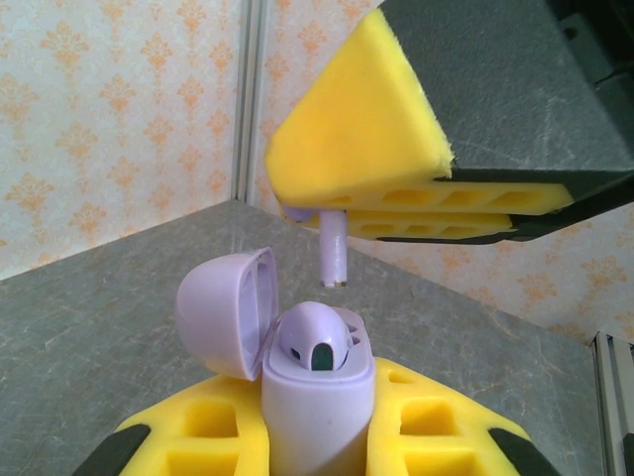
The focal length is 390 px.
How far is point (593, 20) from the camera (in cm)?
7.7
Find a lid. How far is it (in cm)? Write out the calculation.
Pixel: (228, 297)
Edges: (226, 256), (226, 374)
Size in the image = 374 − 256 = 118 px
Physical size ≈ 2.1 cm
Depth = focal length × physical size / size in the image = 390 × 2.1 / 118 = 6.9 cm
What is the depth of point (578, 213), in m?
0.103
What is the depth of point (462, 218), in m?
0.098
